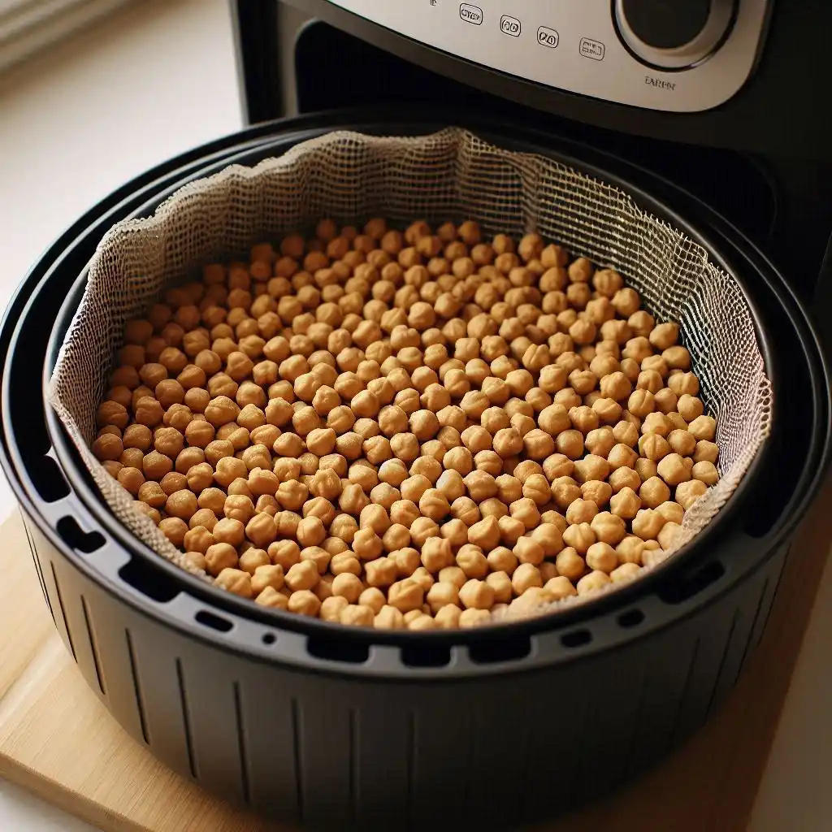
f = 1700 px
The mesh liner seen at (409, 198) measures 20.6 centimetres across.
From where the picture was taken, the pile of chickpeas seen at (407, 423) is about 52.2 centimetres away.
The physical length of the pile of chickpeas seen at (407, 423) comes to roughly 18.7 centimetres.
